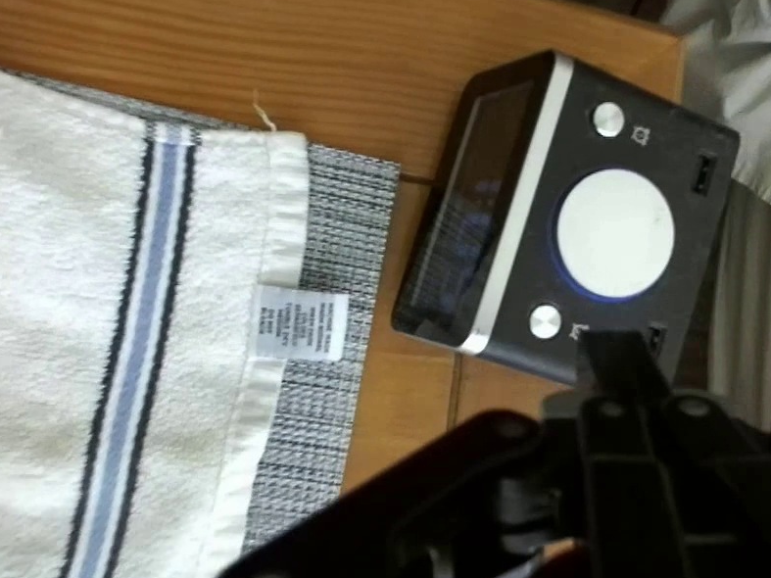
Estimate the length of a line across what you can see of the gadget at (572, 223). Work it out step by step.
Physical size ≈ 9.2 cm
Edges: (524, 371), (620, 80)
Size in pixels = √((620 − 524)² + (371 − 80)²) = 306 px
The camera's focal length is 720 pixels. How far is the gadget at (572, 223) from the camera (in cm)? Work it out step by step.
Depth = focal length × physical size / size in pixels = 720 × 9.2 / 306 = 21.6 cm
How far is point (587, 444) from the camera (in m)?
0.116
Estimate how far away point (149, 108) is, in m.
0.240
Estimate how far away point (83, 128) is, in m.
0.232
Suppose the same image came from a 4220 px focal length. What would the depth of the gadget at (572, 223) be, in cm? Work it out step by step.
Depth = focal length × physical size / size in pixels = 4220 × 9.2 / 306 = 126.9 cm
